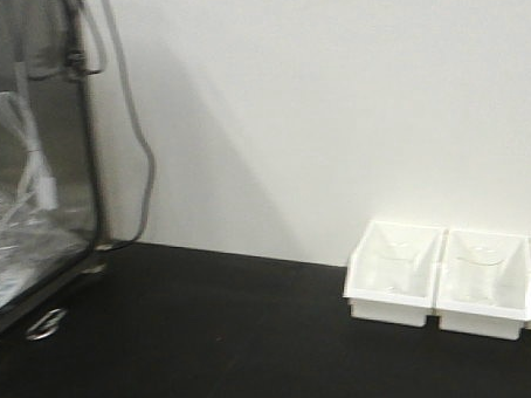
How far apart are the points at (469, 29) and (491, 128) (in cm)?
18.3
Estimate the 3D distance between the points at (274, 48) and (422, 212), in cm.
45.0
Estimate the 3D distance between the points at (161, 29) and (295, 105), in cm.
33.6
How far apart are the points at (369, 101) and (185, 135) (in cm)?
43.1
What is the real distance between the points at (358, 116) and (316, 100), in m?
0.095
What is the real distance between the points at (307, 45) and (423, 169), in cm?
34.0
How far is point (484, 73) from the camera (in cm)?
107.1
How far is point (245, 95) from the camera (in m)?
1.229
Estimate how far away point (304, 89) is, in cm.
118.3
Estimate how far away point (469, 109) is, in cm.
109.8
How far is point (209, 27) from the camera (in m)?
1.200
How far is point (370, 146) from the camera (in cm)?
118.4
